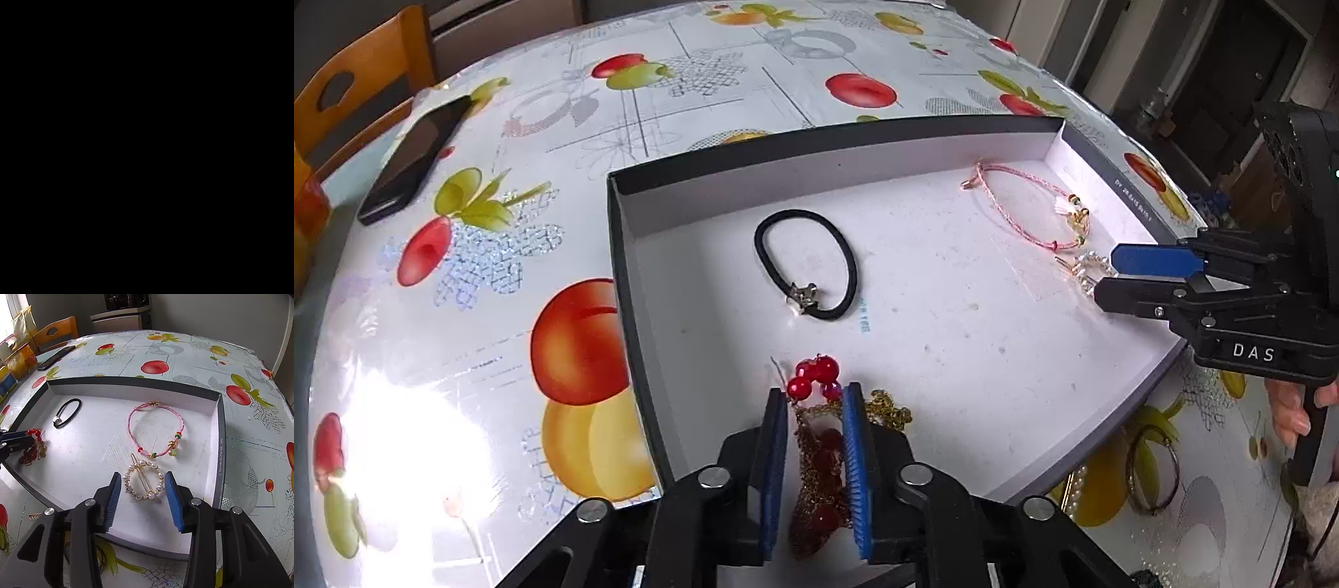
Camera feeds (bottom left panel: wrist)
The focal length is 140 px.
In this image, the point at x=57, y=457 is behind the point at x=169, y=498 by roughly 54 millimetres.
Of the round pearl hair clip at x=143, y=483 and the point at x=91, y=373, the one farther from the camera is the point at x=91, y=373.
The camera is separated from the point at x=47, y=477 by 142 millimetres.
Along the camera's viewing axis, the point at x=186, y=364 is 253 millimetres out.
